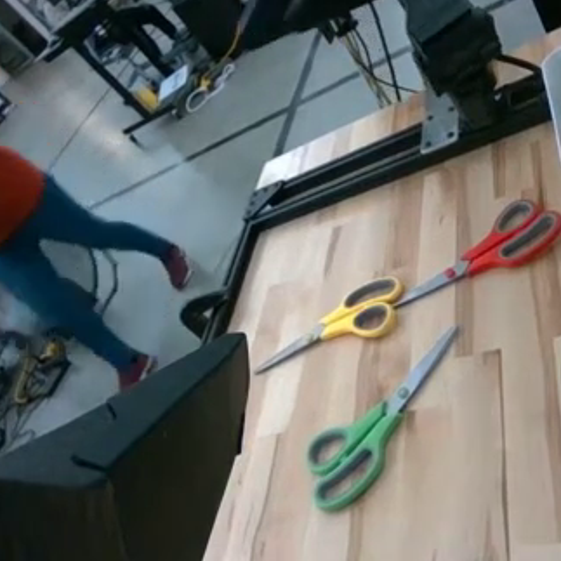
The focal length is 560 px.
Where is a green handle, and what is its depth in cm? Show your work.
Location: (370, 450)
Endpoints: (324, 510), (398, 414)
Size in the image = √((398 − 324)² + (510 − 414)²) = 121 px
True size ≈ 9.9 cm
Distance from the camera = focal length × true size / size in the image = 560 × 9.9 / 121 = 45.8 cm
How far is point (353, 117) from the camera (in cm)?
288.5
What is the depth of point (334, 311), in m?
0.61
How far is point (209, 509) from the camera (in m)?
0.09
